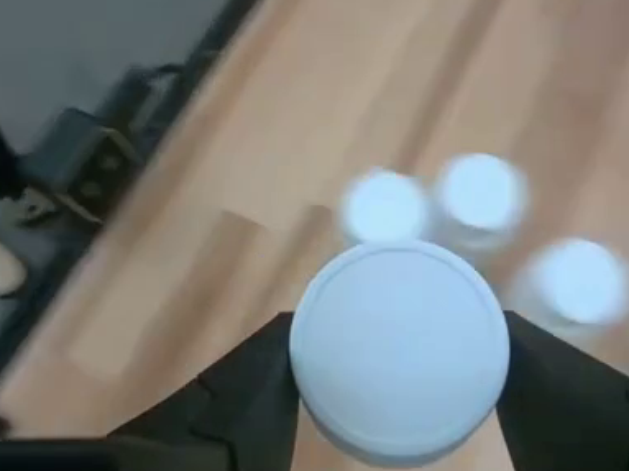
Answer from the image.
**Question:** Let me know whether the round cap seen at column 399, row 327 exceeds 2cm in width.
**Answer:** yep

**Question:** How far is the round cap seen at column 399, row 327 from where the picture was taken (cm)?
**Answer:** 8.6

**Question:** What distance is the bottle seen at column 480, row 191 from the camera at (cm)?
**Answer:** 22.8

